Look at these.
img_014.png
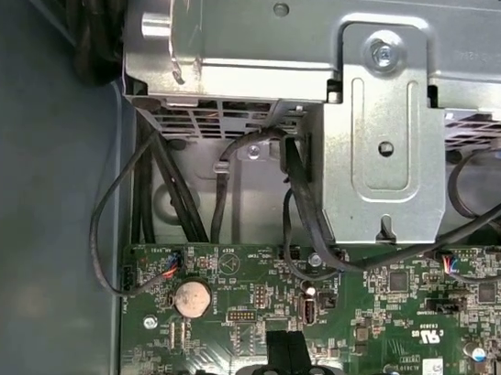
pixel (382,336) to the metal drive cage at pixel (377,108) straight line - 14.6 cm
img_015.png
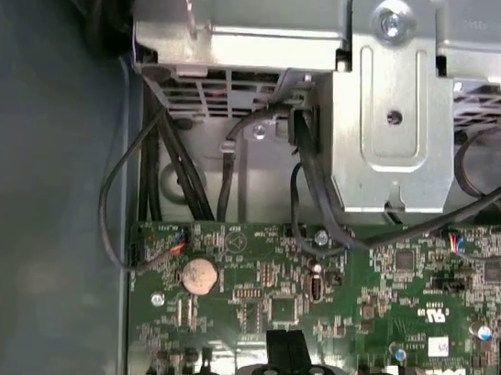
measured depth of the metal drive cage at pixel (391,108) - 13.6 cm
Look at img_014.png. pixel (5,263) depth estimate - 10.4 cm
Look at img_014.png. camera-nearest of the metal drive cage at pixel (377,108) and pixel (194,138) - The metal drive cage at pixel (377,108)
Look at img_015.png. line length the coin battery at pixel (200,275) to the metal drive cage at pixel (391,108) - 13.3 cm
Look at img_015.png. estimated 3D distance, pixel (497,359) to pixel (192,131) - 23.9 cm
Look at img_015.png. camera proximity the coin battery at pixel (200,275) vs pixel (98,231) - Pixel (98,231)
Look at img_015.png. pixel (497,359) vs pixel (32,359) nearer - Pixel (32,359)
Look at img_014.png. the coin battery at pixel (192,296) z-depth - 20.3 cm
